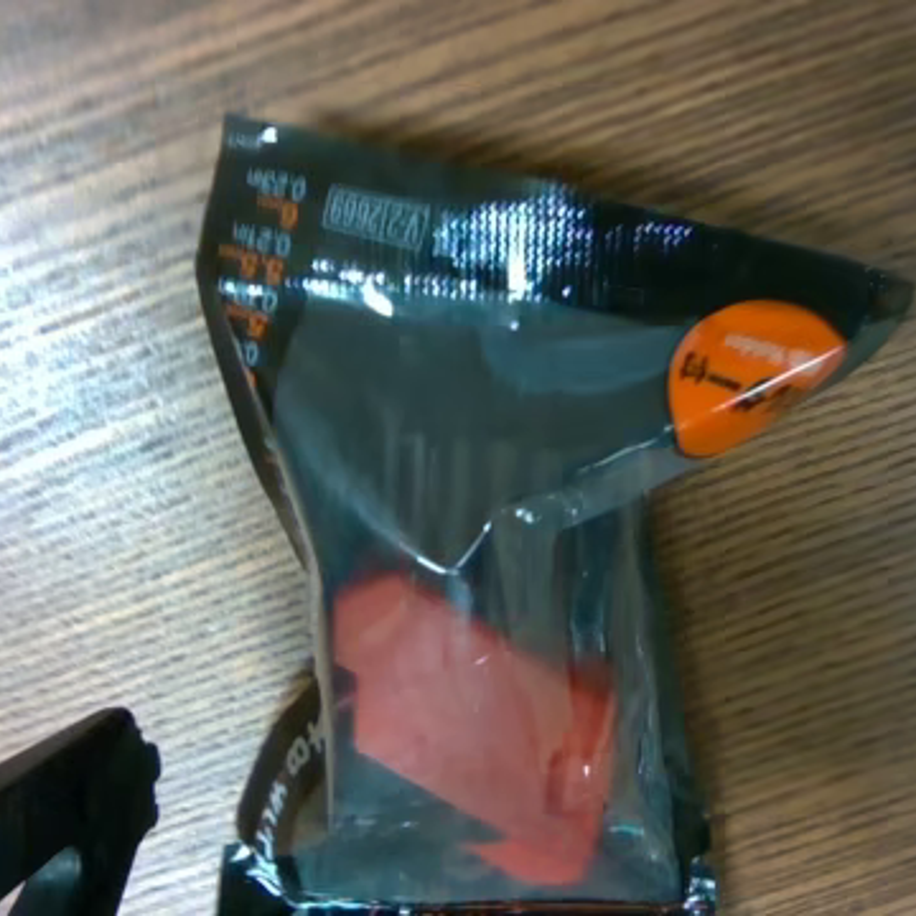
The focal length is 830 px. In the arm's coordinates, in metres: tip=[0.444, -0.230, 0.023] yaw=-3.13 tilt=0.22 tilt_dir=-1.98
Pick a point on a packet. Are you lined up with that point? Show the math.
Packet: pixel (502, 342)
Spot straight below the gripper: (547, 694)
Gap right in the image ≈ -0.006 m
Gap up in the image ≈ 0.046 m
Image right, in the arm's axes = (cos(yaw), sin(yaw)) = (cos(-3.13), sin(-3.13)) = (-1.000, -0.012)
Image up, in the arm's axes = (-sin(yaw), cos(yaw)) = (0.012, -1.000)
Move = gap right · image right + gap up · image up = -0.006 · (-1.000, -0.012) + 0.046 · (0.012, -1.000) = (0.007, -0.046) m
Target = tip + move = (0.444, -0.230) + (0.007, -0.046) = (0.451, -0.276) m
Distance to move = √(0.007² + (-0.046)²) = 0.047 m
Lined up (within 0.02 m)? 0.047 ≥ 0.02, so no
